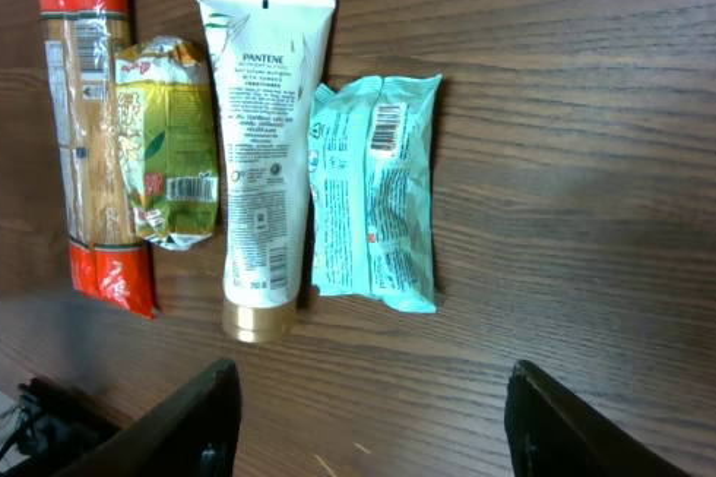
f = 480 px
hey which is nearer the gripper tips, the gold cap or the teal packet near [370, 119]?

The teal packet

